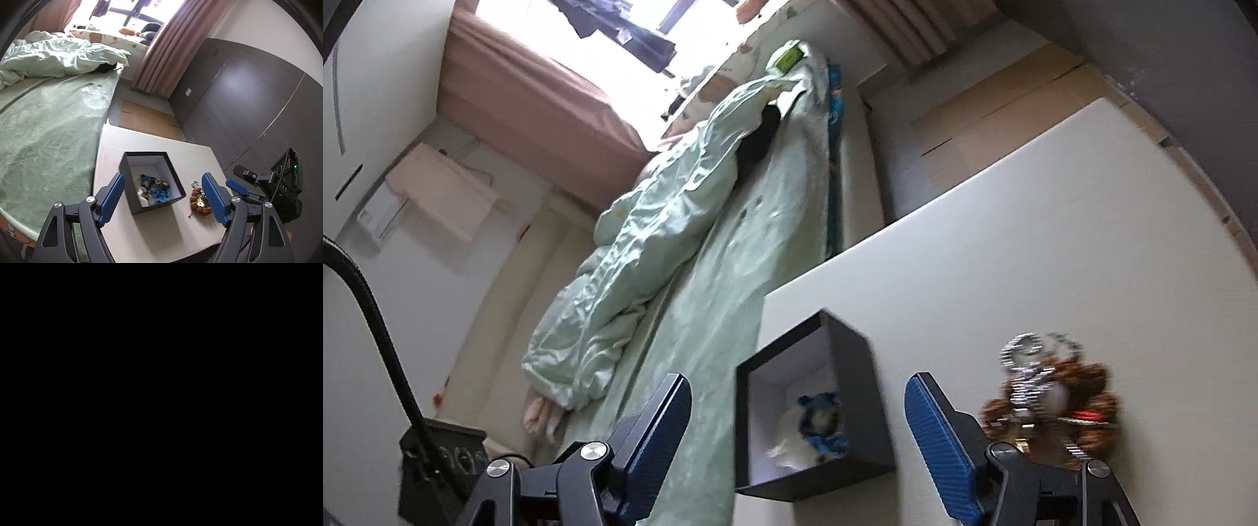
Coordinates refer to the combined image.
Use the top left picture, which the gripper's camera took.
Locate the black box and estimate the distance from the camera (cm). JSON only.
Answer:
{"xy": [129, 168], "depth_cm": 21.2}

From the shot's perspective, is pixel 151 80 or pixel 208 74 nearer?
pixel 208 74

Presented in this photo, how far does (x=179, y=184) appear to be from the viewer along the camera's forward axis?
0.807 feet

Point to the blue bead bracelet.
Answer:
(156,189)

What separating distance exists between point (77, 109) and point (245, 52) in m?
1.245

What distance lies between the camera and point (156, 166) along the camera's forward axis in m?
0.314

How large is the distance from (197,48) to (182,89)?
0.639m

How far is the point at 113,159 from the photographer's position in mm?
270

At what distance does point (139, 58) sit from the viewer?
4.430 ft

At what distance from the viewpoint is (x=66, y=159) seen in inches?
8.04

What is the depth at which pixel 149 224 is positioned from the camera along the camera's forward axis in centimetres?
20.2

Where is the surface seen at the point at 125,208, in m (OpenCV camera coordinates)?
(-0.071, 0.129, 0.205)

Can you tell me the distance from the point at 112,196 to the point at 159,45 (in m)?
1.599

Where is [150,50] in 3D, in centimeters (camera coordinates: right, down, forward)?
(-14.7, -107.9, 120.0)

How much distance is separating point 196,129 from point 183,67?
0.933 m

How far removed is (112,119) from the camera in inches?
39.58

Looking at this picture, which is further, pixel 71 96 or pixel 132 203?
pixel 71 96

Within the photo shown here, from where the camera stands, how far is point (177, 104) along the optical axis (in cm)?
156.7

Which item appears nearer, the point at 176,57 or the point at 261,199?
the point at 261,199
